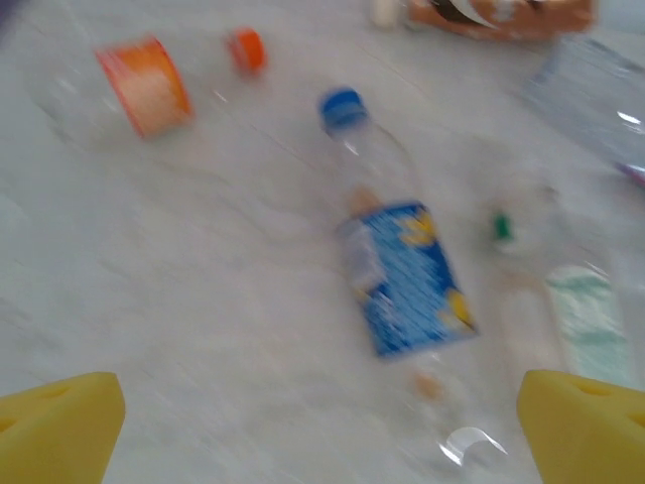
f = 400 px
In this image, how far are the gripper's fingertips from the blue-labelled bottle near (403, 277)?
4.8 inches.
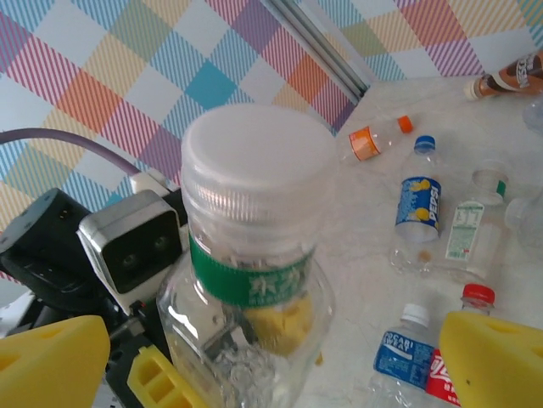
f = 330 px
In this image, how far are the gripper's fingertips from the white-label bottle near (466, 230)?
14.8 inches.
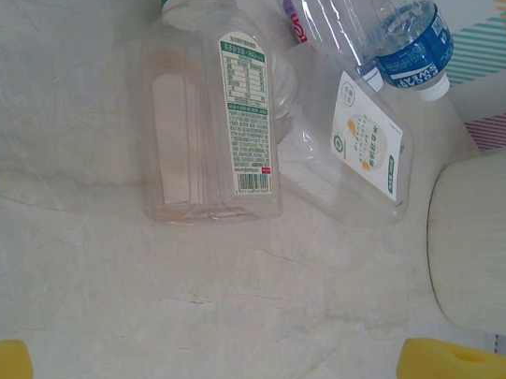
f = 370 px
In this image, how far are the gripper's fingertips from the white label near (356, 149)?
7.9 inches.
